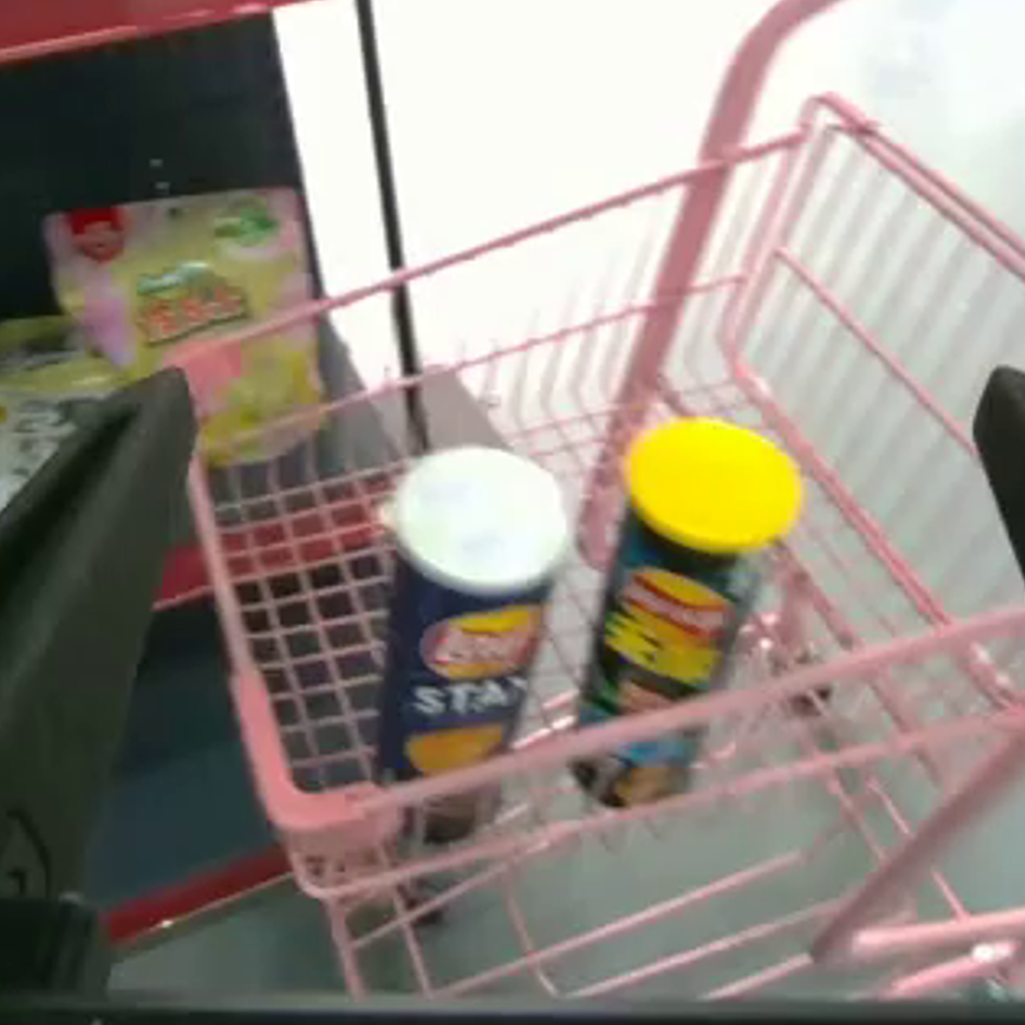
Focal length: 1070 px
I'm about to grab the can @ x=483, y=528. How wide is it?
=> Around 0.055 m across.
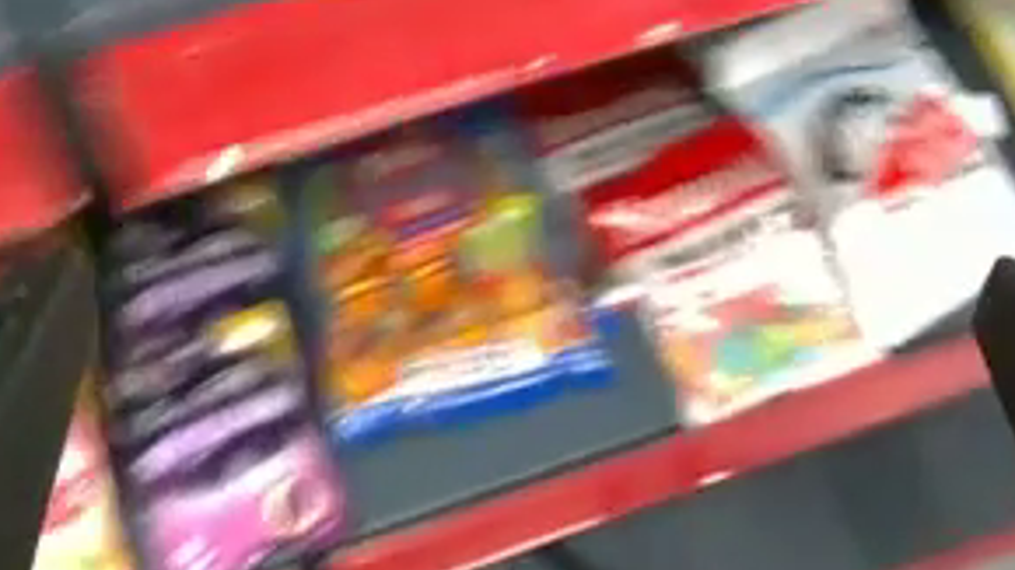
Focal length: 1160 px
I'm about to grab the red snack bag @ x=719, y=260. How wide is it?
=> Around 0.113 m across.
